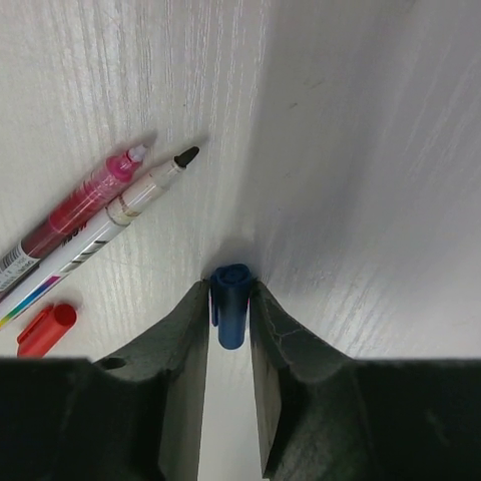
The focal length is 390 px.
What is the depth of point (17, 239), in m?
0.14
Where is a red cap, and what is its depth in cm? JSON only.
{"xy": [54, 320], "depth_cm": 16.1}
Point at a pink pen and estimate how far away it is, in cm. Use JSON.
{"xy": [109, 179], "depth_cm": 11.4}
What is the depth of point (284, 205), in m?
0.12
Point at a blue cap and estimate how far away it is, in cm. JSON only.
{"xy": [231, 281], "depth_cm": 13.8}
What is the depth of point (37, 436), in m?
0.03
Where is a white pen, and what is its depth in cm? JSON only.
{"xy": [91, 235], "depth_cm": 12.7}
